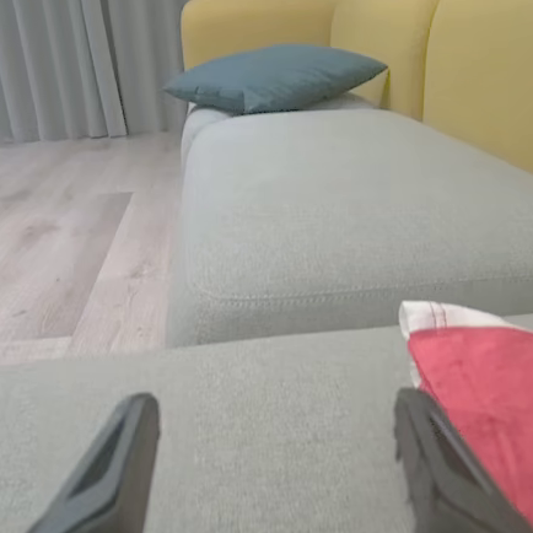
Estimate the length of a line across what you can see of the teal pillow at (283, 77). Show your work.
True size ≈ 64.4 cm
Endpoints: (164, 86), (384, 70)
Size in pixels = √((384 - 164)² + (86 - 70)²) = 221 px
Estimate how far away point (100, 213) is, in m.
2.07
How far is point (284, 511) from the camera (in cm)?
27.4
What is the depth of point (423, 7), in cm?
148.5
